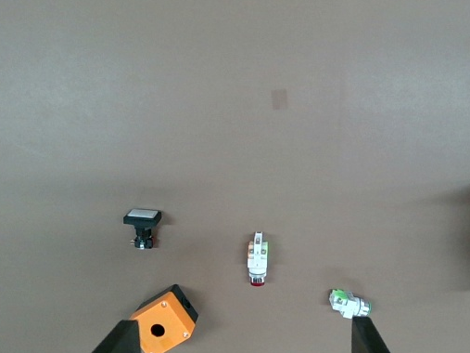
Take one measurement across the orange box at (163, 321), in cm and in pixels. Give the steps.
Actual span ≈ 8.1 cm
Endpoints: (150, 298), (177, 344)
Span in pixels = √((177 - 150)² + (344 - 298)²) = 53 px
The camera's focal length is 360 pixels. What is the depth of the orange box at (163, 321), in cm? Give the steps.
Depth = focal length · actual span / span in pixels = 360 · 8.1 / 53 = 55.0 cm
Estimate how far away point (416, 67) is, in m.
0.535
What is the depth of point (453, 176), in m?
0.563
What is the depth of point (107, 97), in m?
0.546
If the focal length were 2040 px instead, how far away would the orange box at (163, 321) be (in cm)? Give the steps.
Depth = focal length · actual span / span in pixels = 2040 · 8.1 / 53 = 311.8 cm
